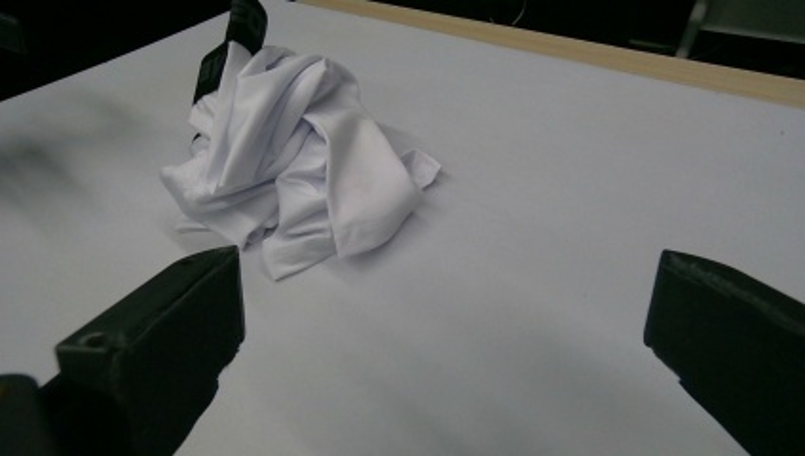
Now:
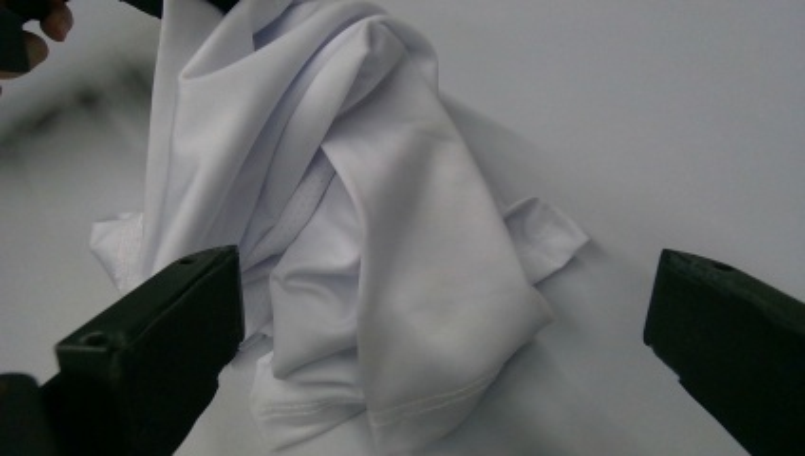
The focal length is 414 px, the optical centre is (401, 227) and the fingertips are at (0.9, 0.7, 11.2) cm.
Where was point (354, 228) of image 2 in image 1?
[321, 153]
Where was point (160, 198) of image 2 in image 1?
[223, 133]
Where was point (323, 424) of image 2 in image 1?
[306, 263]
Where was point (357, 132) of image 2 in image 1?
[320, 110]
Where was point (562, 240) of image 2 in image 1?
[430, 169]
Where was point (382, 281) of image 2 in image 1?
[337, 174]
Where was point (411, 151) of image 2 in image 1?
[348, 120]
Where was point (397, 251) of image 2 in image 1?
[344, 162]
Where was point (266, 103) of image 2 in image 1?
[277, 91]
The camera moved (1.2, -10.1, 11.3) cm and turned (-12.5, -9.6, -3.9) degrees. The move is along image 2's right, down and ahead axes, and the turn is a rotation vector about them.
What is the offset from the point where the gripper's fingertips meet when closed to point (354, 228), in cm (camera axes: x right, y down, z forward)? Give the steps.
Match in image 1: (321, 153)
Lens distortion: small
With the camera's turn undone = (321, 153) rotated by (12.5, 9.6, 3.9) degrees = (397, 53)
Shift in y = 53 - 228 = -175 px
Pixels from centre = 53 - 227 = -174 px
Depth = (focal length * move down - pixels from centre * move ahead) / shift = (414 * (-10.1) - (-174) * 11.3) / (-175) = (-4181.4 - (-1966.2)) / (-175) = -2215.2 / (-175) = 12.7 cm
Right of the camera = (x - centre x) * depth / focal length = (354 - 401) * 12.7 / 414 = -1.4 cm
Down from the camera = (y - centre y) * depth / focal length = (228 - 227) * 12.7 / 414 = 0.0 cm
Offset = (right, down, depth) - fingertips = (-1.4, 0.0, 12.7) - (0.9, 0.7, 11.2) = (-2.3, -0.7, 1.5) cm
Between the fingers? maybe
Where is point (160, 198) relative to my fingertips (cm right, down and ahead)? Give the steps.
Match in image 1: (223, 133)
Lens distortion: small
With the camera's turn undone = (223, 133) rotated by (12.5, 9.6, 3.9) degrees = (300, 30)
Shift in y = 30 - 198 = -168 px
Pixels from centre = 30 - 227 = -197 px
Depth = (focal length * move down - pixels from centre * move ahead) / shift = (414 * (-10.1) - (-197) * 11.3) / (-168) = (-4181.4 - (-2226.1)) / (-168) = -1955.3 / (-168) = 11.6 cm
Right of the camera = (x - centre x) * depth / focal length = (160 - 401) * 11.6 / 414 = -6.8 cm
Down from the camera = (y - centre y) * depth / focal length = (198 - 227) * 11.6 / 414 = -0.8 cm
Offset = (right, down, depth) - fingertips = (-6.8, -0.8, 11.6) - (0.9, 0.7, 11.2) = (-7.7, -1.5, 0.4) cm
Between the fingers? no
